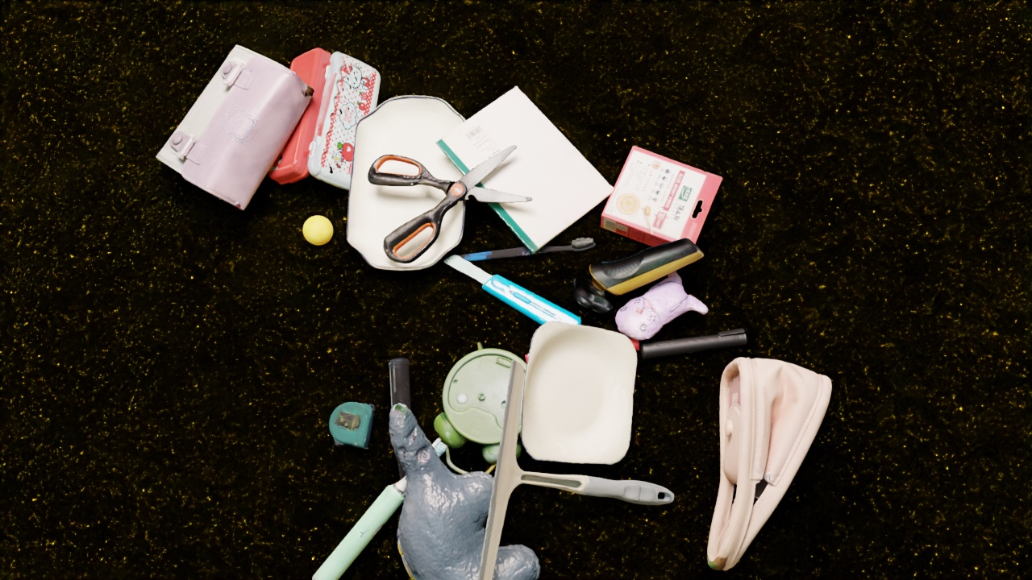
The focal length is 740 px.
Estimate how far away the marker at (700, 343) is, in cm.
93.4
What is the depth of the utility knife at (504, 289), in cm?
97.5
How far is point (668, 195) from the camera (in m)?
0.963
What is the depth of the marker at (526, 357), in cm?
94.5
